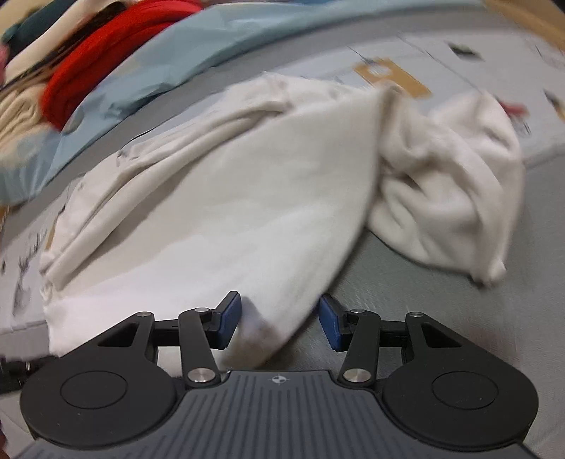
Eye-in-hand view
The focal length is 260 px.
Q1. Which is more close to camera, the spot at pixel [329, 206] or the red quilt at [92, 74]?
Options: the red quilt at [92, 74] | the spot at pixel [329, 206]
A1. the spot at pixel [329, 206]

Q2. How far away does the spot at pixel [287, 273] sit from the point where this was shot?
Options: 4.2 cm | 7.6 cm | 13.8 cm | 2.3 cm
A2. 13.8 cm

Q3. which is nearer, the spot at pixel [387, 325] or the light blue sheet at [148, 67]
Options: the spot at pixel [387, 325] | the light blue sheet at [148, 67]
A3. the spot at pixel [387, 325]

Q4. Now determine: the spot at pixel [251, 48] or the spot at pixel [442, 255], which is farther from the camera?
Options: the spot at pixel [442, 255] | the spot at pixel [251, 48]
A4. the spot at pixel [251, 48]

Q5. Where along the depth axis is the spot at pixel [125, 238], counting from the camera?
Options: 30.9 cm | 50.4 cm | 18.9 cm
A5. 18.9 cm

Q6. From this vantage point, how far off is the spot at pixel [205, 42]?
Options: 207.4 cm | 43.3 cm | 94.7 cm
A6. 43.3 cm

